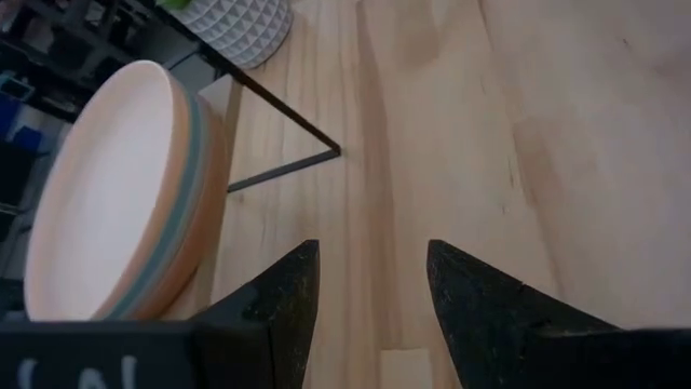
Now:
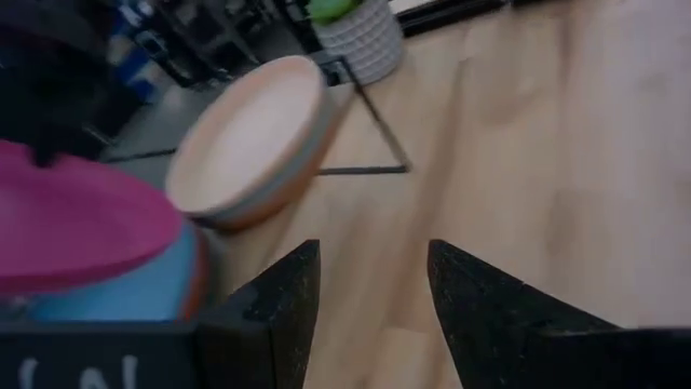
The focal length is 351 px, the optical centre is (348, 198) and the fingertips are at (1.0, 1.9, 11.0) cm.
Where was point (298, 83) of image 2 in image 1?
[155, 92]
